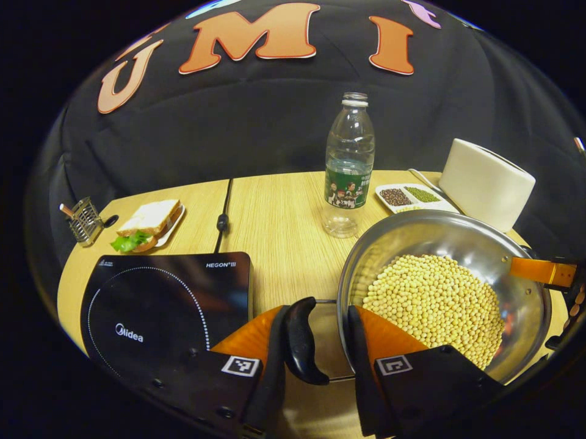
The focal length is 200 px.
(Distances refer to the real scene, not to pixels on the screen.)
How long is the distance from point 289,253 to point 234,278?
4.21 inches

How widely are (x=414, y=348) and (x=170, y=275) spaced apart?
8.83 inches

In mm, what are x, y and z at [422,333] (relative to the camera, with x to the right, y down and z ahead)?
(127, 135, 133)

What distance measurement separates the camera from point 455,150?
0.310m

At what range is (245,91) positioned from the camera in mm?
373

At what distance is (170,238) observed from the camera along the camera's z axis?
303mm

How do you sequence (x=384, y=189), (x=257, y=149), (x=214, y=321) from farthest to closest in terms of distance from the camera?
(x=257, y=149)
(x=384, y=189)
(x=214, y=321)

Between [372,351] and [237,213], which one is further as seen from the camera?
[237,213]

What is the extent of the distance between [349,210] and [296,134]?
34.0 centimetres

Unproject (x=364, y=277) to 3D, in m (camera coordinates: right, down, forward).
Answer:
(0.072, 0.068, 0.182)

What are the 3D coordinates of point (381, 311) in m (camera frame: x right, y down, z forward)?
(0.088, 0.108, 0.164)

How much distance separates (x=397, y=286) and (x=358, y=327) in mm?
117

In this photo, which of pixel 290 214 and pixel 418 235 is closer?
pixel 418 235

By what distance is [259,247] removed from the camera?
280 mm

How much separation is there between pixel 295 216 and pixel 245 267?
0.172 meters

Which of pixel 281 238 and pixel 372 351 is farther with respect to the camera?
pixel 281 238

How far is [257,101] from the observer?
1.311 ft

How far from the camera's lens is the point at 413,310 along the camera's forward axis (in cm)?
15.7

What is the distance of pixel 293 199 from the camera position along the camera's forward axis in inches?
15.29

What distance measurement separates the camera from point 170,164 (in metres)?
0.494

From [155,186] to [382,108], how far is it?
2.483 ft

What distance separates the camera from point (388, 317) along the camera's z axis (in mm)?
158

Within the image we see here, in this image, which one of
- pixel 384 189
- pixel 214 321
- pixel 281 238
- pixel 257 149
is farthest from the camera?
pixel 257 149
